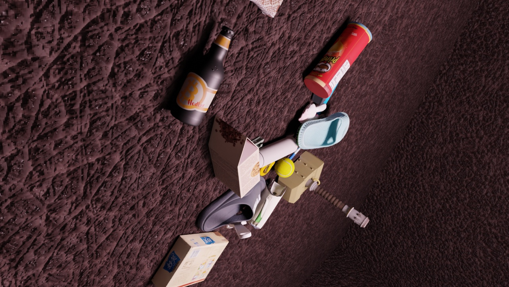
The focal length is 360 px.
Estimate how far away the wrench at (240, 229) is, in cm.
104.7
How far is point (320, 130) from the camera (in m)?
1.141
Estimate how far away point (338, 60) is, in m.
0.987
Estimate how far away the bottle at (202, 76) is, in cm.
65.3
